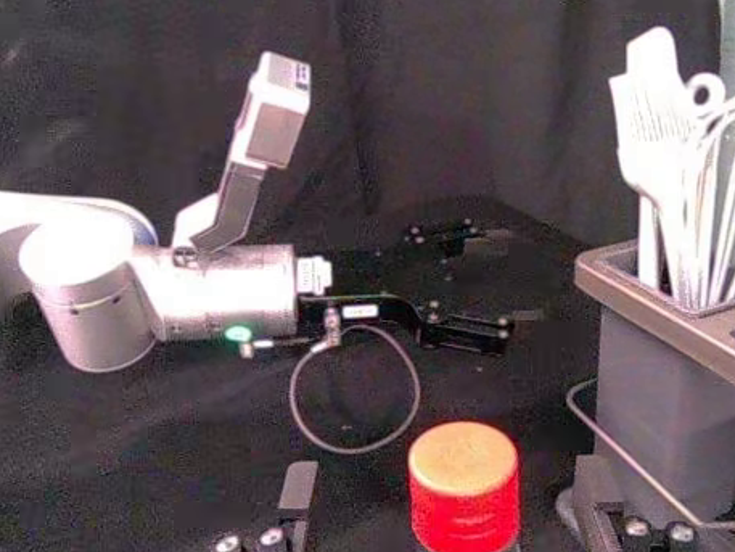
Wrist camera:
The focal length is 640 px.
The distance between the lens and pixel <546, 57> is 31.8 in.
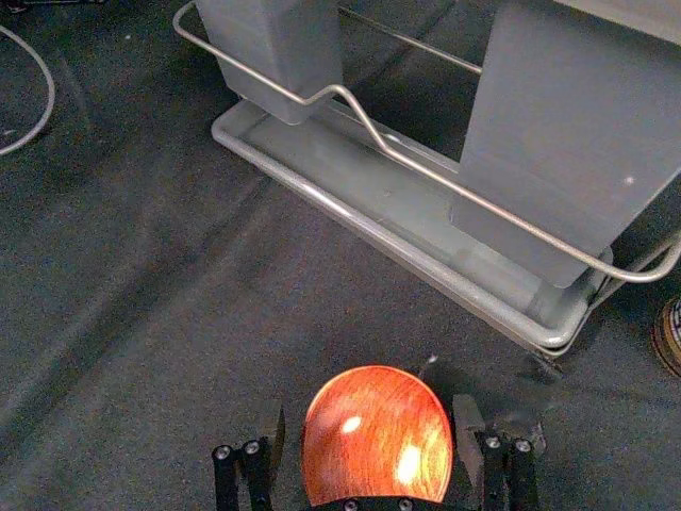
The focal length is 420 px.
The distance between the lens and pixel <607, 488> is 7.1 in.
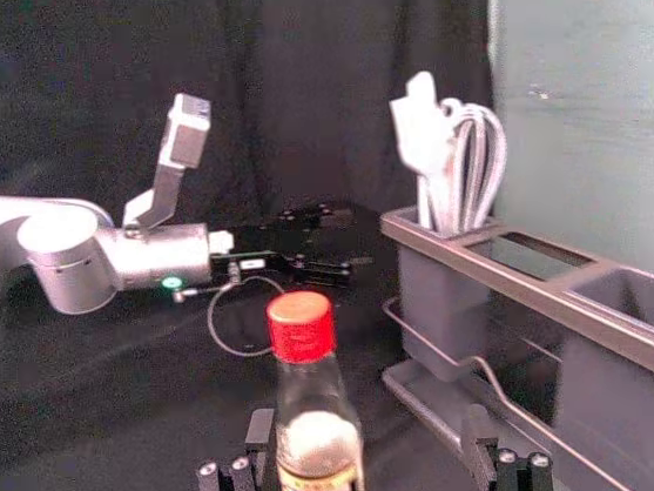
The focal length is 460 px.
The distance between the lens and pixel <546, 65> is 31.5 in.
